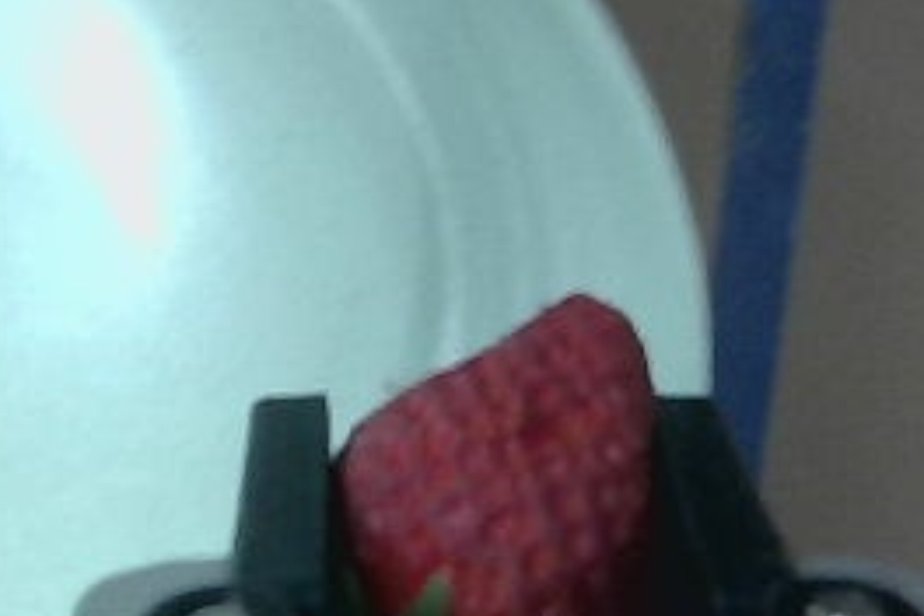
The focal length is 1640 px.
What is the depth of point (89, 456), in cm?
22.5
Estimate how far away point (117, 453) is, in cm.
22.4
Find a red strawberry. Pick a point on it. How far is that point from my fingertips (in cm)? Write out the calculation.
Where the fingertips would meet: at (489, 500), depth ≈ 15.9 cm
Red strawberry: at (495, 491), depth ≈ 13.4 cm
Forward = object depth − fingertip depth = 13.4 − 15.9 = -2.5 cm
Right of the fingertips ≈ -0.1 cm
Down from the fingertips ≈ -0.7 cm
Straight-line distance = √(forward² + right² + down²) = √((-2.5)² + (-0.1)² + (-0.7)²) = 2.6 cm
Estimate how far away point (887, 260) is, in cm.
20.6
